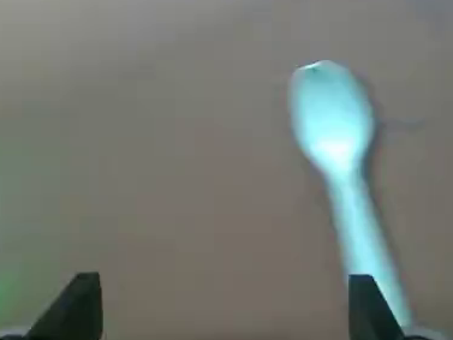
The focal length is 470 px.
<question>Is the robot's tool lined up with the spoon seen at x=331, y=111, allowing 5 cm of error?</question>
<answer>no</answer>
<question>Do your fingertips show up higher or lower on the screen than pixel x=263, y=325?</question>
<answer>higher</answer>
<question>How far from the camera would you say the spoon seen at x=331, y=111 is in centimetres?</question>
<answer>21.7 cm</answer>
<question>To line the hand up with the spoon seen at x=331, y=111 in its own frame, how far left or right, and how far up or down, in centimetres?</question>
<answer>right by 4.4 cm, then up by 5.1 cm</answer>
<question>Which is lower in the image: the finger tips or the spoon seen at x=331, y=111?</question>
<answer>the finger tips</answer>
